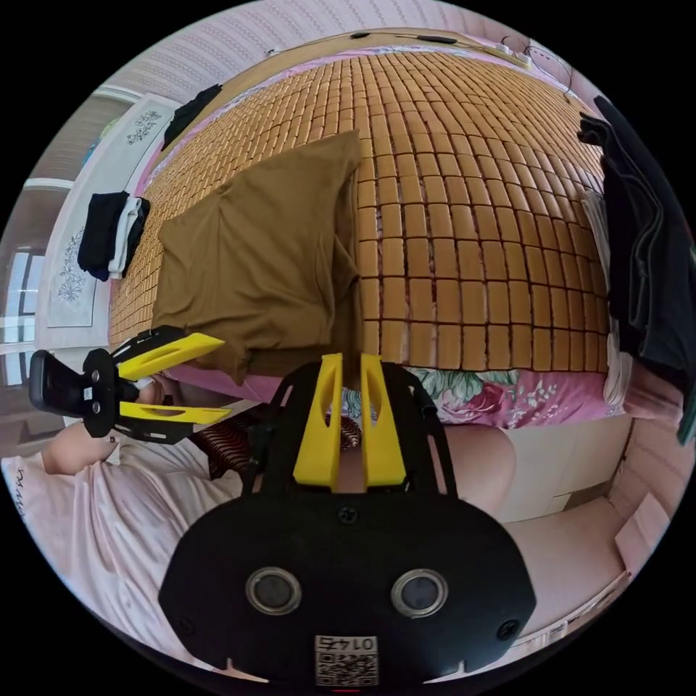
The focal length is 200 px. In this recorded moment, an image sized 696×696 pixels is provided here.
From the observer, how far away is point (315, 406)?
8.3 cm

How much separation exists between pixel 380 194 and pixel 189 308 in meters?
0.285

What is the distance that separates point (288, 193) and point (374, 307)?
17.2 cm

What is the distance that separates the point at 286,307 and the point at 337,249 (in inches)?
2.86

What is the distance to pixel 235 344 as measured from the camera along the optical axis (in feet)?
0.681

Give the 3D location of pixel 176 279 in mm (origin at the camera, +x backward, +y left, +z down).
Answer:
(-250, 289, -127)

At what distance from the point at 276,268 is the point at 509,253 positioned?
21.7 centimetres

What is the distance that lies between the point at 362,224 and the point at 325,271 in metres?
0.056

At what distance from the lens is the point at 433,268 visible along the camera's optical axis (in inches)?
5.79

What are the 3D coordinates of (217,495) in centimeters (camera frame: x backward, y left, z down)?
(-21.9, 19.5, 20.7)

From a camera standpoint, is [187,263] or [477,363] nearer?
[477,363]

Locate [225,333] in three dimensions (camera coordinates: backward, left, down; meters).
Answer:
(-0.213, 0.147, -0.026)

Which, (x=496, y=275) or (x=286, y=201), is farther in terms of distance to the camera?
(x=286, y=201)

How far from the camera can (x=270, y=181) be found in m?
0.189

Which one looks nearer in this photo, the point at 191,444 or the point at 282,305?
the point at 282,305

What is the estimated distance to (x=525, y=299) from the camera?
12.4 centimetres

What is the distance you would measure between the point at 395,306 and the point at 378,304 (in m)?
0.014

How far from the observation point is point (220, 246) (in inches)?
8.37

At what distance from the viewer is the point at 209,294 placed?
220 mm

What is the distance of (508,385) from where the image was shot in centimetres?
13.6

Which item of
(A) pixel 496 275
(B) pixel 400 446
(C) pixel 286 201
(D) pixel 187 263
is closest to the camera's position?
(B) pixel 400 446

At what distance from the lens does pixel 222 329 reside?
0.215 m

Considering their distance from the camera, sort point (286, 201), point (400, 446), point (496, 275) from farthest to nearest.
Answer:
1. point (286, 201)
2. point (496, 275)
3. point (400, 446)
